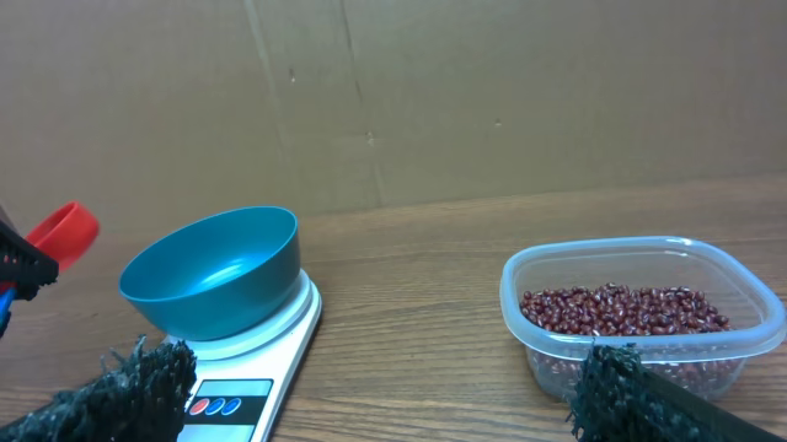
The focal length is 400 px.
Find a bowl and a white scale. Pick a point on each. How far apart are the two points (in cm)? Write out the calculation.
Bowl: at (205, 294), depth ≈ 31.1 cm
White scale: at (250, 361), depth ≈ 34.4 cm
Difference in the image plane ≈ 6.9 cm
Depth difference = 34.4 − 31.1 = 3.3 cm
Distance = √(difference in the image plane² + depth difference²) = √(6.9² + 3.3²) = 7.6 cm
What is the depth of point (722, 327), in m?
0.268
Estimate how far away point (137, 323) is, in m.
0.475
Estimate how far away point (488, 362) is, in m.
0.326
